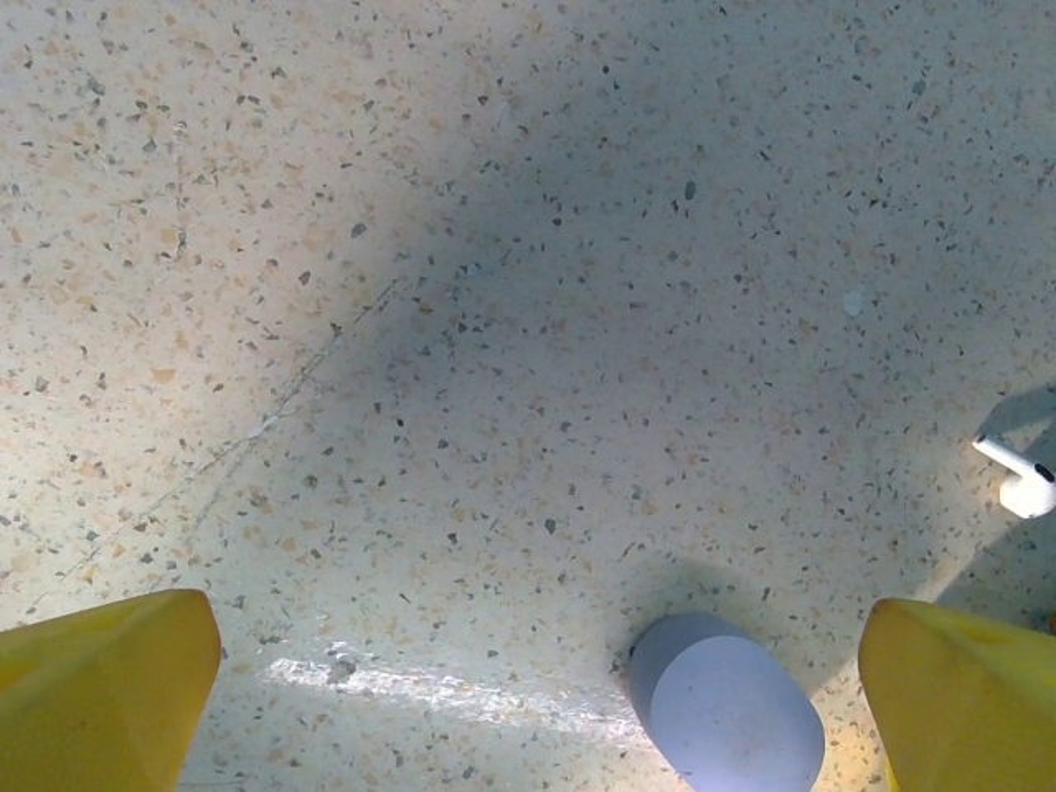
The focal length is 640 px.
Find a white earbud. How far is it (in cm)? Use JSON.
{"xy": [1028, 490], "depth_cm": 20.4}
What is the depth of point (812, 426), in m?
0.199
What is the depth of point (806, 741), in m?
0.175
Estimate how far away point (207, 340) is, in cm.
16.5
